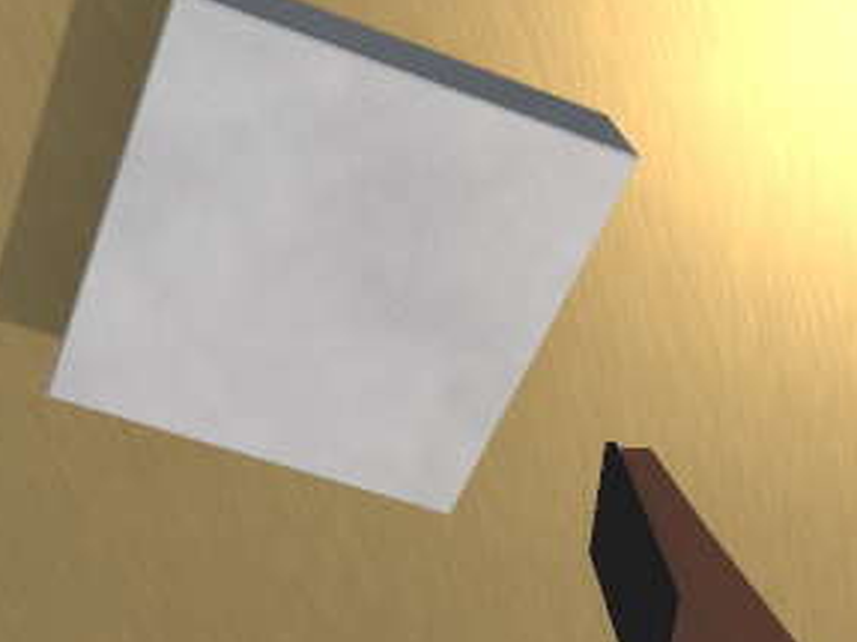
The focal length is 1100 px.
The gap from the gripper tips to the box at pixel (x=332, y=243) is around 117 mm.
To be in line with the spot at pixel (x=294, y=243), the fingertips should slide 4 mm right.
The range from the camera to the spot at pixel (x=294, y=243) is 236 mm.
